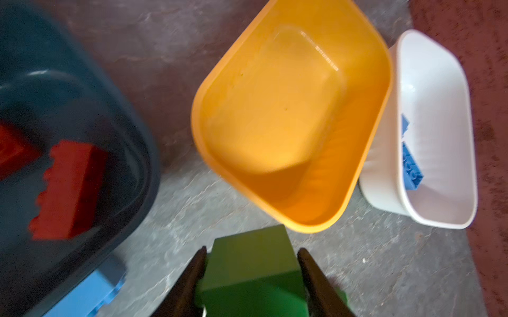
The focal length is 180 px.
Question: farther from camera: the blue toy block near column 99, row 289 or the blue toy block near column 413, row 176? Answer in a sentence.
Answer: The blue toy block near column 413, row 176 is the more distant one.

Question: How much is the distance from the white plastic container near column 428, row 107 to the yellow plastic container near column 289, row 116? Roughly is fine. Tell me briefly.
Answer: Just about 11 inches.

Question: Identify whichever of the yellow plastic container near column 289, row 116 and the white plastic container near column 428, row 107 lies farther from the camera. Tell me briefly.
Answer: Probably the white plastic container.

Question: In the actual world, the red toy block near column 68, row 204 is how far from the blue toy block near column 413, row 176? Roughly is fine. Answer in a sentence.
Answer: That's roughly 16 inches.

